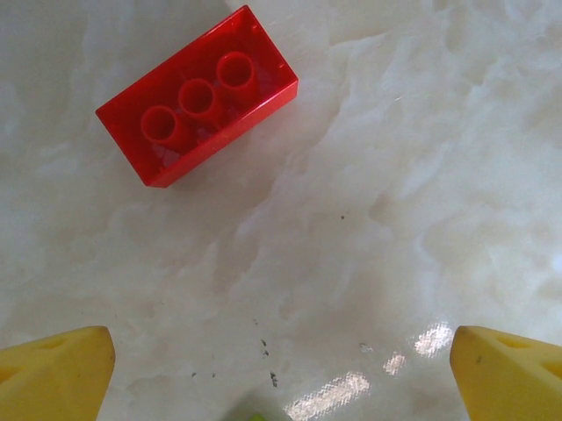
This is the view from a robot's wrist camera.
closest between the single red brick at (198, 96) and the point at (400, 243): The single red brick at (198, 96).
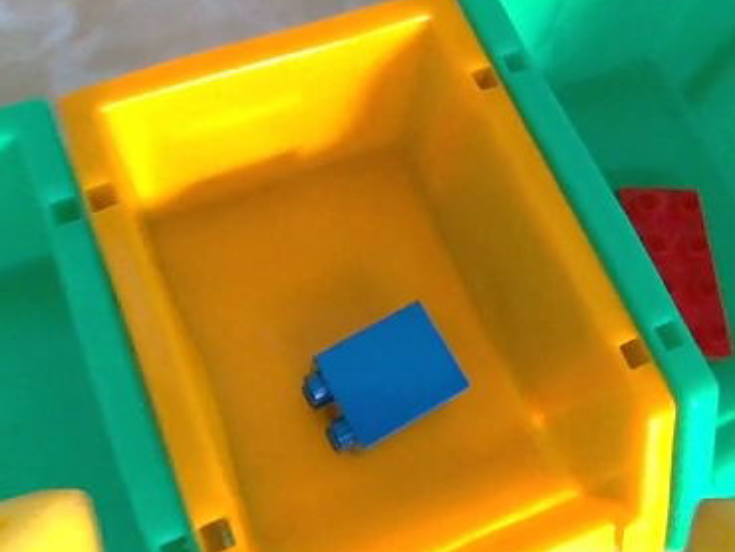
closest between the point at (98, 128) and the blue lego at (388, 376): The point at (98, 128).
